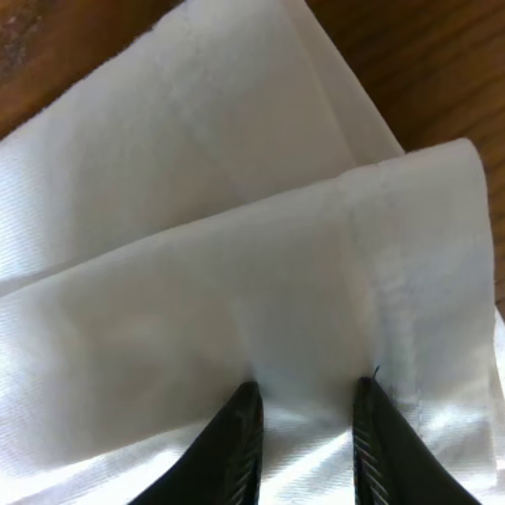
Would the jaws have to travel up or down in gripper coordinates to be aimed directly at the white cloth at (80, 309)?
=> Move up.
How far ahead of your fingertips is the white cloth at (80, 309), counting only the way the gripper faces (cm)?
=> Approximately 0.6 centimetres.
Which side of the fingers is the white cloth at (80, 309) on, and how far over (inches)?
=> Around 1.8 inches left.
